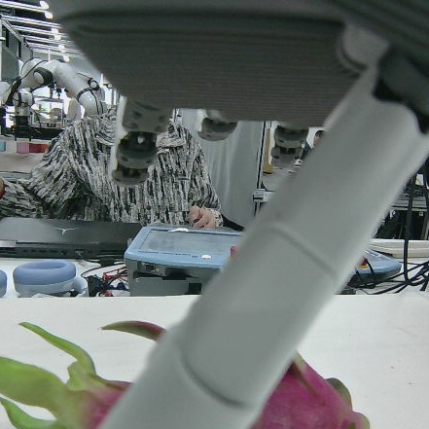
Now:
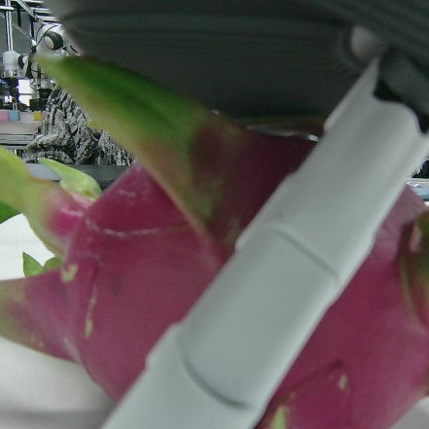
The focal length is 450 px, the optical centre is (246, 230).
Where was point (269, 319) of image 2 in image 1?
out of view
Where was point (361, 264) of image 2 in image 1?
out of view
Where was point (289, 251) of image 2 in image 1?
out of view
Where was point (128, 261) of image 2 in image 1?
out of view
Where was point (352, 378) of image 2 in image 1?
out of view
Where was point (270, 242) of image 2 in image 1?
out of view
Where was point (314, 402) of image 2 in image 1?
out of view
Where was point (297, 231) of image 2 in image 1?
out of view
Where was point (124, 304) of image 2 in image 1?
out of view
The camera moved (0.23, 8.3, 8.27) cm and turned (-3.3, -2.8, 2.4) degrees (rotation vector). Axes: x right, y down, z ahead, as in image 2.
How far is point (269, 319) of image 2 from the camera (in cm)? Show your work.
Match in image 1: out of view, so can't triangulate
Depth ≈ 6.5 cm
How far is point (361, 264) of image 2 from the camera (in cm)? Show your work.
Match in image 1: out of view, so can't triangulate
Depth ≈ 9.6 cm
